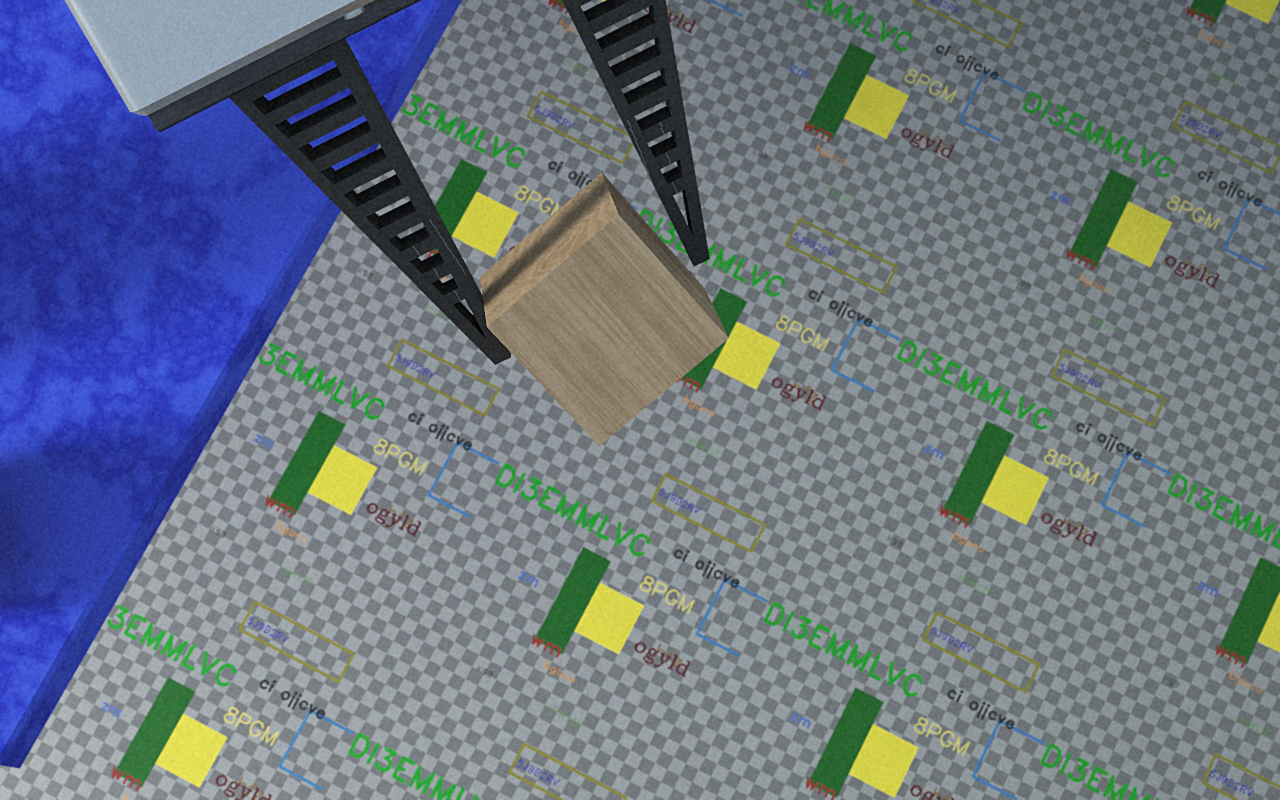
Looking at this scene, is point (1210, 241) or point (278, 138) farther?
point (1210, 241)

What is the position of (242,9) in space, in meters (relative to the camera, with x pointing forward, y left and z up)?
(0.433, 0.082, 0.081)

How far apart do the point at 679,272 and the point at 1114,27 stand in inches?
46.32

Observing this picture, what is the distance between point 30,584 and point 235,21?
0.448 metres

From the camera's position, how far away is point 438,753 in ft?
4.776

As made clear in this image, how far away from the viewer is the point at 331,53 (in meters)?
0.450

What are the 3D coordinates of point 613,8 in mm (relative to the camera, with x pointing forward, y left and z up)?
(456, 6, 86)

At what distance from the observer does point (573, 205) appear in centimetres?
48.9

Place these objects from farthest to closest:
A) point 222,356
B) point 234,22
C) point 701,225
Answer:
1. point 222,356
2. point 701,225
3. point 234,22

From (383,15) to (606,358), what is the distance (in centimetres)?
9.0

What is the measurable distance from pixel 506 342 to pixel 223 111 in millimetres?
441

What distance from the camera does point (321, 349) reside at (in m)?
1.519

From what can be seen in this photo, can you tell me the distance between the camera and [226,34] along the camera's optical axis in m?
0.434

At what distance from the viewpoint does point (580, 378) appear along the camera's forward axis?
1.543 ft

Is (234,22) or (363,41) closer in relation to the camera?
(234,22)

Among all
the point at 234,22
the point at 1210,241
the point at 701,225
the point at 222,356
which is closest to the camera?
the point at 234,22

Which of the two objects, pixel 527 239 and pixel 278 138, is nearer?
pixel 278 138

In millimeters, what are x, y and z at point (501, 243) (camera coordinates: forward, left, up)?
(1537, 102, 115)

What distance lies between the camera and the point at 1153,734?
4.793ft

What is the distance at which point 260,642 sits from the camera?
57.96 inches

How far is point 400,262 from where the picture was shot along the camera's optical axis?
1.543 ft

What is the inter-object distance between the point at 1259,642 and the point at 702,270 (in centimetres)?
47.7

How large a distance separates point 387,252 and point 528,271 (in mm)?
32
